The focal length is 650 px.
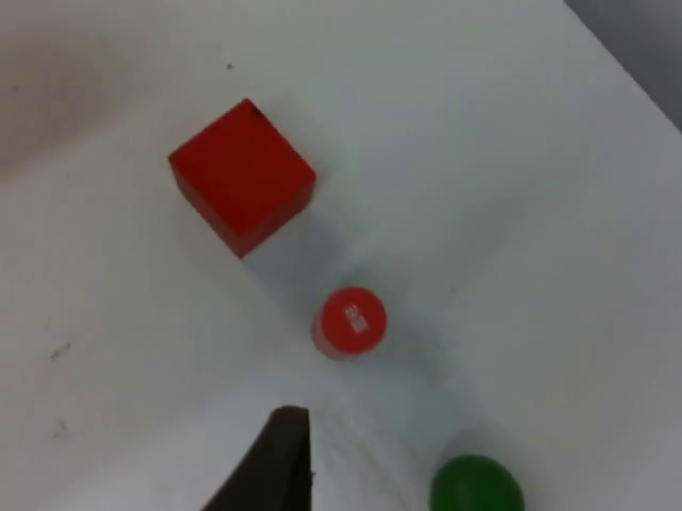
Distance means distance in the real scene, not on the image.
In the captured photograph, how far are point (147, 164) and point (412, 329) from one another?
166 millimetres

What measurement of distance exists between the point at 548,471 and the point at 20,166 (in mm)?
315

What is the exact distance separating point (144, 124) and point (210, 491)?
0.193 metres

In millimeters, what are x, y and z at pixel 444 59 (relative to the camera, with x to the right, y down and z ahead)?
(61, -126, 382)

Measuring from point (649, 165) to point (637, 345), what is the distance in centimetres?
10.8

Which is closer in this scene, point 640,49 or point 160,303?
point 160,303

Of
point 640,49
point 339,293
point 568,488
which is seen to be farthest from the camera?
point 640,49

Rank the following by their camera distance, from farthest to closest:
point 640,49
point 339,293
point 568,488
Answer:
point 640,49
point 568,488
point 339,293

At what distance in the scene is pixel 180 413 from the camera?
1.055 feet

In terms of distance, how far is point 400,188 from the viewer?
36.2 cm

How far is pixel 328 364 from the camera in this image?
0.337m

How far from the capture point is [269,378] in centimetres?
33.1

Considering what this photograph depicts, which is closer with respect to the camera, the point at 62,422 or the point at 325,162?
the point at 62,422

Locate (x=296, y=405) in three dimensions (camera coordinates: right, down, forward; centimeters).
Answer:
(-2.2, 6.7, 33.0)

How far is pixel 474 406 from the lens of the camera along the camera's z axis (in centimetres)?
34.3

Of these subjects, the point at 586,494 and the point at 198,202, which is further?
the point at 586,494

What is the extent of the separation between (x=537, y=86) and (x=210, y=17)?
0.634 feet

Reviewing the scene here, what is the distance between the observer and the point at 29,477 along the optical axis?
30.6 cm

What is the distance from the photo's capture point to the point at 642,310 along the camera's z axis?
1.205 feet

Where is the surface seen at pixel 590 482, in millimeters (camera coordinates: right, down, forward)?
(131, 110, 344)

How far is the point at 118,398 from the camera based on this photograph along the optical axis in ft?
1.046

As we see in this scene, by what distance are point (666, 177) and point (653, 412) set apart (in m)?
0.138

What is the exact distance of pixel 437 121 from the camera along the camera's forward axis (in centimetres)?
37.4
